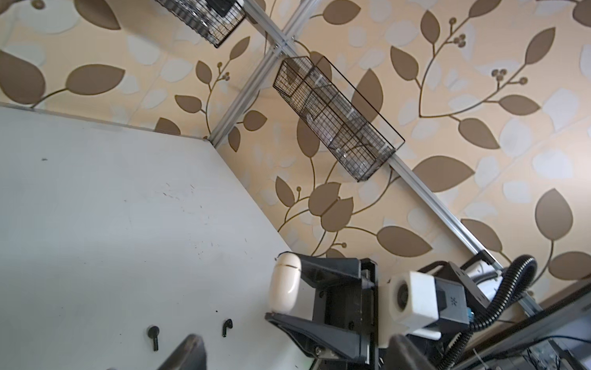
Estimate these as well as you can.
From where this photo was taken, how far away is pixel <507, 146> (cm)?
66.6
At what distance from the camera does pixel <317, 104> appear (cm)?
80.8
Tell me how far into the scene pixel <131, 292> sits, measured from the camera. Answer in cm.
41.0
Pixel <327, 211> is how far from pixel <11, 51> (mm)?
774
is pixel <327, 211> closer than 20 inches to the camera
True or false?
false
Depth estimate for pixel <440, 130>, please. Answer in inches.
28.6
